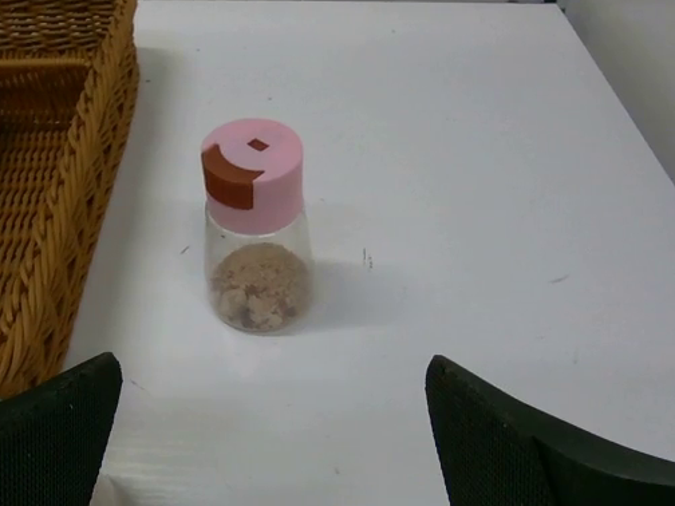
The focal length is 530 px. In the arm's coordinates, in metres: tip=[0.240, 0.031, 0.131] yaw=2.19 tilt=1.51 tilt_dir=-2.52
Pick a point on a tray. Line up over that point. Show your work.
Tray: at (10, 196)
Where the gripper would land: (286, 496)
Gap right in the image ≈ -0.194 m
Gap up in the image ≈ 0.198 m
Image right, in the arm's axes = (cos(yaw), sin(yaw)) = (cos(2.19), sin(2.19)) = (-0.580, 0.814)
Image up, in the arm's axes = (-sin(yaw), cos(yaw)) = (-0.814, -0.580)
Move = gap right × image right + gap up × image up = -0.194 × (-0.580, 0.814) + 0.198 × (-0.814, -0.580) = (-0.049, -0.273) m
New position = tip + move = (0.240, 0.031) + (-0.049, -0.273) = (0.191, -0.242) m
Distance to move = √((-0.049)² + (-0.273)²) = 0.277 m
Lined up to begin with (within 0.02 m)? 0.277 ≥ 0.02, so no
